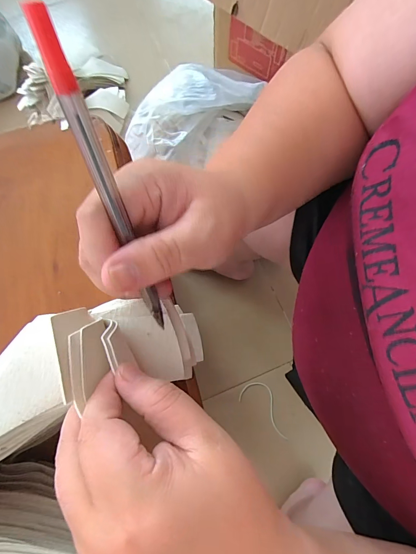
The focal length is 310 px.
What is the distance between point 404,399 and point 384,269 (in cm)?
7.3

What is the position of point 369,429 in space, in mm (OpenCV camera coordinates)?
(120, 113, 226)

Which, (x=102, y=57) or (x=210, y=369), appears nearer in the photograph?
(x=210, y=369)

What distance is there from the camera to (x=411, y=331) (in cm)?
16.7

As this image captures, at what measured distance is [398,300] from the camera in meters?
0.175

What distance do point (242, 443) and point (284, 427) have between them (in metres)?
0.097

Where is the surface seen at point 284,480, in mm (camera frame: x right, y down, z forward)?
(156, 412, 615)

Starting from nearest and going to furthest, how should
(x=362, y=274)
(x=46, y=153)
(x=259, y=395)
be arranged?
(x=362, y=274) → (x=46, y=153) → (x=259, y=395)

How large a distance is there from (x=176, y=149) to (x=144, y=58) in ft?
1.660

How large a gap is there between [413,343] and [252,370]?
55.1cm

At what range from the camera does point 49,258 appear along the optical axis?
1.017 ft

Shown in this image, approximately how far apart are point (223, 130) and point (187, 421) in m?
0.645

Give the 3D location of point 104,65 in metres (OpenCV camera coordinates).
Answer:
(-0.267, -0.545, 0.808)

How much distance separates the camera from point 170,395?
15.2 cm

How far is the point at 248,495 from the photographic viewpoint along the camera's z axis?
0.132 meters

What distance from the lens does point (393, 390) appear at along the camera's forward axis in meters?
0.168

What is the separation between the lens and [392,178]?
18.5cm

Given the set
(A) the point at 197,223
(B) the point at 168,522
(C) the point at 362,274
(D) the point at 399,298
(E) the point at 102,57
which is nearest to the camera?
(B) the point at 168,522

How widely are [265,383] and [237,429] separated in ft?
0.379

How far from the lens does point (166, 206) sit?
15.6 cm

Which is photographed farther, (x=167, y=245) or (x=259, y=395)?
(x=259, y=395)

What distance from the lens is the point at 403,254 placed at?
0.178 metres

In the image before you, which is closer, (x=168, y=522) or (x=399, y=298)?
(x=168, y=522)
